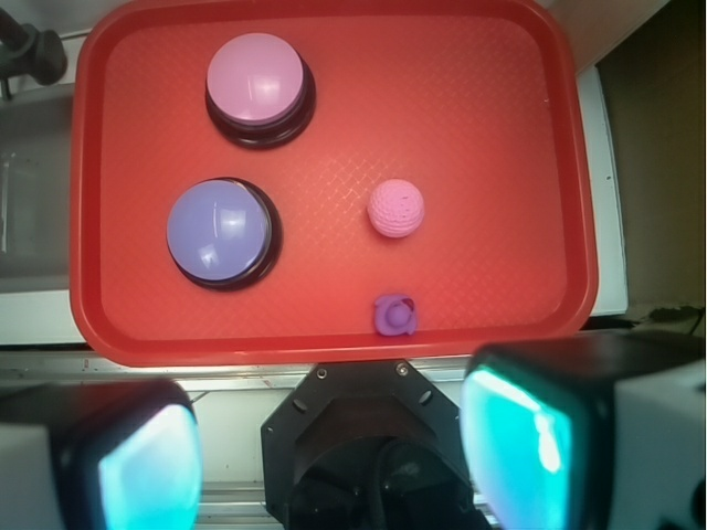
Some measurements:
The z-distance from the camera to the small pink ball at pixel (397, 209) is twenty-seven centimetres.
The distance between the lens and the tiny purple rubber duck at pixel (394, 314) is twenty-seven centimetres.
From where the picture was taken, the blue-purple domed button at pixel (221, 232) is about twenty-six centimetres away.
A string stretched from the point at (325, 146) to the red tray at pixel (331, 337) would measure fifteen centimetres.
